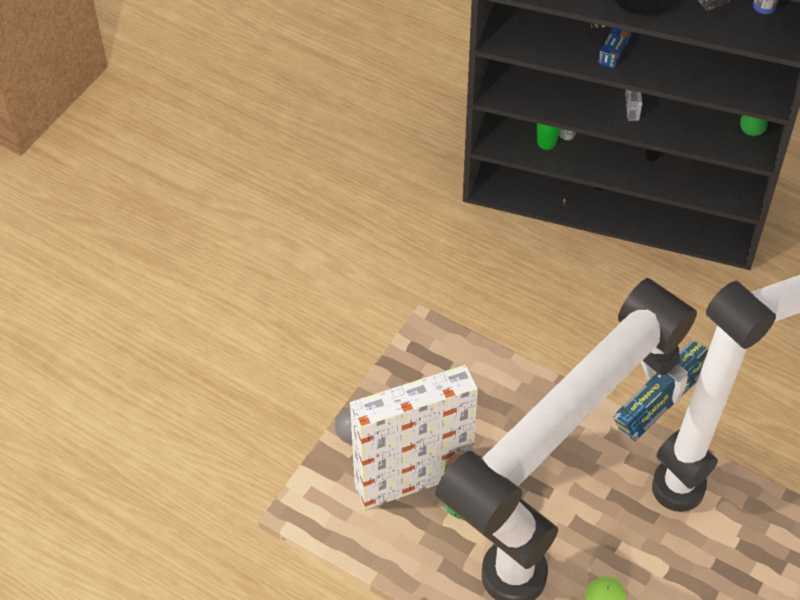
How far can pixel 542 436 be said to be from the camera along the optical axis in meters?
2.325

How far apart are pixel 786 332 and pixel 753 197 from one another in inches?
13.90

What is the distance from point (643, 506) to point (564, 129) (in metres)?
1.400

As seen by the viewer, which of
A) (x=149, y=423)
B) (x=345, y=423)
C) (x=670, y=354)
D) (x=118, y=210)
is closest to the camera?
(x=670, y=354)

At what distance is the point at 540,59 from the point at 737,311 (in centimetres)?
156.8

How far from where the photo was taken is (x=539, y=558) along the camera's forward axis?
258.1cm

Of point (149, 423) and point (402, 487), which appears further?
point (149, 423)

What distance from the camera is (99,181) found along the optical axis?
4347mm

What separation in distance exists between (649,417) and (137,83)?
2308mm

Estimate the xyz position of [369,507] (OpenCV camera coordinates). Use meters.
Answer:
(-0.053, 0.362, 2.784)

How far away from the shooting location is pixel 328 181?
434.4cm

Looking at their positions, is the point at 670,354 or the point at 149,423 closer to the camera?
the point at 670,354

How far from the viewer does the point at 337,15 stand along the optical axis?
4704 mm

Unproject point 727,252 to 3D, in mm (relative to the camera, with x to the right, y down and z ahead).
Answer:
(858, -124, 4182)

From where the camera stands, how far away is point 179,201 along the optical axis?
4.307 m

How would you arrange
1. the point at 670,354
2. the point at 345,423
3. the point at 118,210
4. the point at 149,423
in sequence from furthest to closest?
the point at 118,210, the point at 149,423, the point at 345,423, the point at 670,354

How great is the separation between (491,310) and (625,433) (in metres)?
1.367

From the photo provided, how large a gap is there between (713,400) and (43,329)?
2088 mm

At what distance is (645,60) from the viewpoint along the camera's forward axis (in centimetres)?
380.2

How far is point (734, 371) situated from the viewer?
2.470 meters

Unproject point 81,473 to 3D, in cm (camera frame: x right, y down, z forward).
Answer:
(-76.4, 41.6, 383.1)

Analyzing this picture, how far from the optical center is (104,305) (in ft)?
13.491

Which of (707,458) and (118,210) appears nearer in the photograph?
(707,458)
